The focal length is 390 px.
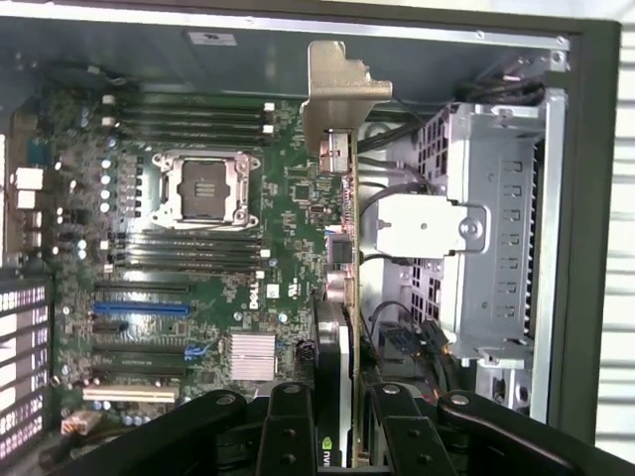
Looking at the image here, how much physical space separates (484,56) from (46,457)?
453 millimetres

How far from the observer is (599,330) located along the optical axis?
0.790 ft

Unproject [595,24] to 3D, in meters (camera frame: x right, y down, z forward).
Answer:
(0.171, -0.133, 0.236)

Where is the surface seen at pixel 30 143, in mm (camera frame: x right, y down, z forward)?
(-265, -92, 357)

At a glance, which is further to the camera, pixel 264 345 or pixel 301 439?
pixel 264 345

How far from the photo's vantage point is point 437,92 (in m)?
0.34

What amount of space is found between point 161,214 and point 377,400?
1.061 ft

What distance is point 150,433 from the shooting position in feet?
0.27

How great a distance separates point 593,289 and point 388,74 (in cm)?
20.9

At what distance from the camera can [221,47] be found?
0.903 feet

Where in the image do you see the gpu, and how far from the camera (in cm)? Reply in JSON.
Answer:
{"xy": [335, 347], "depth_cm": 13.1}

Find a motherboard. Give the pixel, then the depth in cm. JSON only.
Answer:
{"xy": [288, 260], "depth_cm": 37.9}

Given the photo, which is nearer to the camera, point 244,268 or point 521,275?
point 521,275

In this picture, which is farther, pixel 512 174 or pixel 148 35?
pixel 512 174

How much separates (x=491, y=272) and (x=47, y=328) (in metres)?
0.40

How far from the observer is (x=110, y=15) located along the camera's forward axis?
0.23 m

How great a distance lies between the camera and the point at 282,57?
0.28 meters

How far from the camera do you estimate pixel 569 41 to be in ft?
0.78

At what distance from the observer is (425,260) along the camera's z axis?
1.147ft
